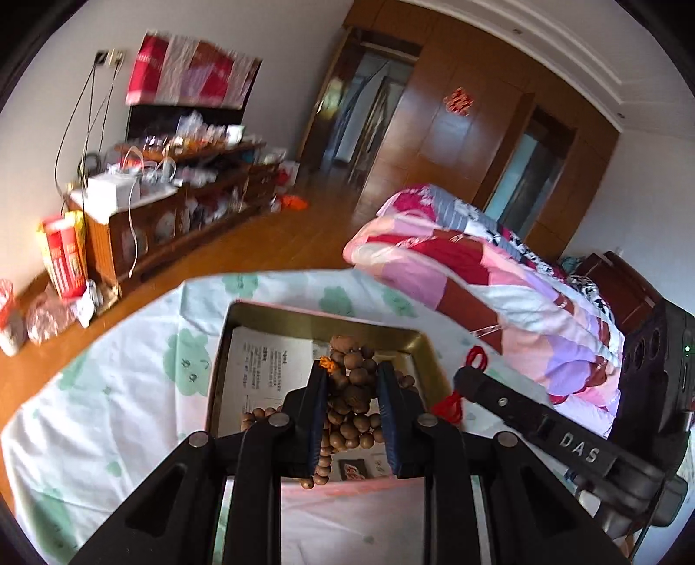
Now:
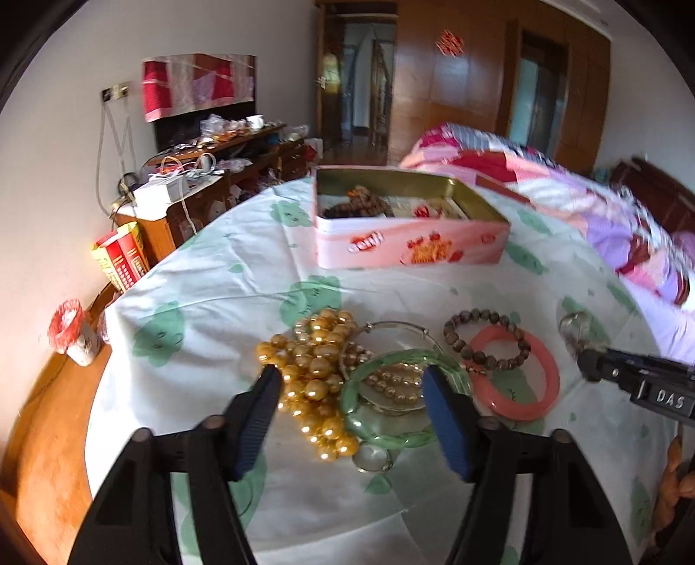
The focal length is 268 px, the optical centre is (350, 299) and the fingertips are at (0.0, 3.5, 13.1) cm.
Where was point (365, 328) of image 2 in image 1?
out of view
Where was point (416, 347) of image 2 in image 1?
out of view
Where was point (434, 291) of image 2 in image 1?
[344, 542]
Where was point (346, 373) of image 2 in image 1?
out of view
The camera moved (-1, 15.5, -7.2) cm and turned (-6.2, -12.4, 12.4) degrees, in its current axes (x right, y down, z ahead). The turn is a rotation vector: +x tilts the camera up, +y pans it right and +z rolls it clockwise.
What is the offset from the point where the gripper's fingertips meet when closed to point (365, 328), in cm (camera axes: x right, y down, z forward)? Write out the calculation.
Match in image 1: out of view, so can't triangulate
Estimated depth ≈ 16.9 cm
Right of the camera = (x - centre x) * depth / focal length = (365 - 350) * 16.9 / 268 = 0.9 cm
Down from the camera = (y - centre y) * depth / focal length = (328 - 299) * 16.9 / 268 = 1.8 cm
From the fingertips = (right, down, depth) - fingertips = (0.9, 1.8, 16.9) - (0.0, 3.5, 13.1) = (0.9, -1.7, 3.8) cm
Between the fingers? no
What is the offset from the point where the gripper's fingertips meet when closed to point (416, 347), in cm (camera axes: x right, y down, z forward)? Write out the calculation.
Match in image 1: out of view, so can't triangulate
Estimated depth ≈ 17.2 cm
Right of the camera ≈ 4.4 cm
Down from the camera ≈ 3.1 cm
From the fingertips = (right, down, depth) - fingertips = (4.4, 3.1, 17.2) - (0.0, 3.5, 13.1) = (4.4, -0.4, 4.1) cm
Between the fingers? no
